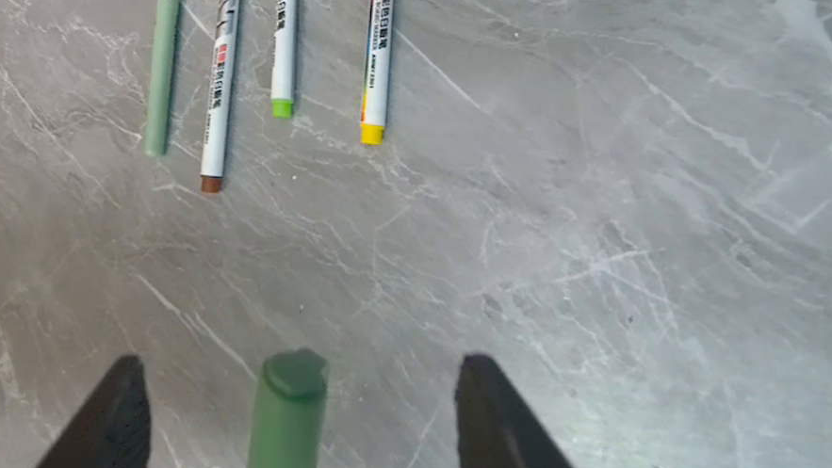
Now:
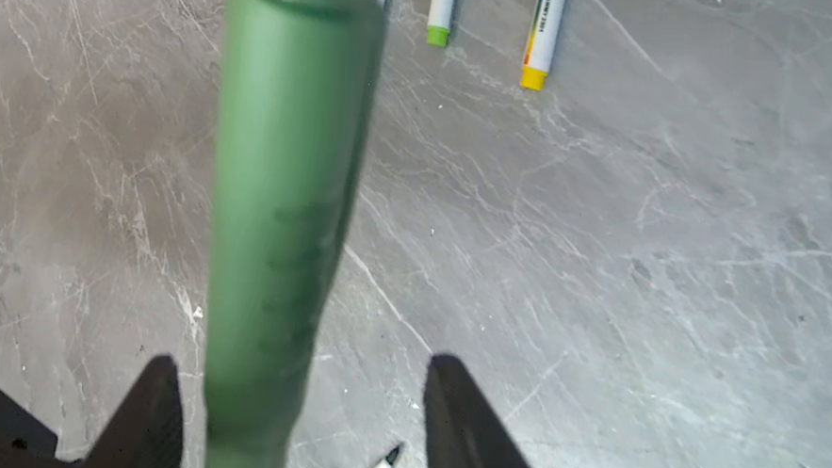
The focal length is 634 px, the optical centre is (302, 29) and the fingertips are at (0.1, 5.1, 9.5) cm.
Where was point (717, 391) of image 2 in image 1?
[574, 410]
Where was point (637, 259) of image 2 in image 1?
[487, 293]
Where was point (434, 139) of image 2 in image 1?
[292, 212]
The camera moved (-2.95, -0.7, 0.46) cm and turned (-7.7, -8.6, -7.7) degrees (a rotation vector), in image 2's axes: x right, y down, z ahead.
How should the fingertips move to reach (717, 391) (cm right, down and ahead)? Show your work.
Match in image 1: (574, 410)
Lens distortion: small
With the camera's turn undone = (574, 410) rotated by (7.7, 8.6, 7.7) degrees = (620, 362)
Shift in x = 620 - 717 = -97 px
Pixels from centre = 620 - 302 = 318 px
Depth = (focal length × move right - pixels from centre × move ahead) / shift = (634 × (-2.95) - 318 × 0.46) / (-97) = (-1870.3 - 146.28) / (-97) = -2016.58 / (-97) = 20.8 cm
Right of the camera ≈ 13.7 cm
Down from the camera ≈ 11.1 cm
From the fingertips = (right, down, depth) - fingertips = (13.7, 11.1, 20.8) - (0.1, 5.1, 9.5) = (13.6, 6.0, 11.3) cm
Is that point where the fingertips would close? no
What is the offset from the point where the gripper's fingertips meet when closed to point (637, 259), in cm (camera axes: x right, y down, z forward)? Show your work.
Match in image 1: (487, 293)
Lens distortion: small
With the camera's turn undone = (487, 293) rotated by (7.7, 8.6, 7.7) degrees = (551, 237)
Shift in x = 551 - 637 = -86 px
Pixels from centre = 551 - 302 = 249 px
Depth = (focal length × move right - pixels from centre × move ahead) / shift = (634 × (-2.95) - 249 × 0.46) / (-86) = (-1870.3 - 114.54) / (-86) = -1984.84 / (-86) = 23.1 cm
Right of the camera ≈ 12.3 cm
Down from the camera ≈ 7.8 cm
From the fingertips = (right, down, depth) - fingertips = (12.3, 7.8, 23.1) - (0.1, 5.1, 9.5) = (12.2, 2.7, 13.6) cm
Is that point where the fingertips would close? no
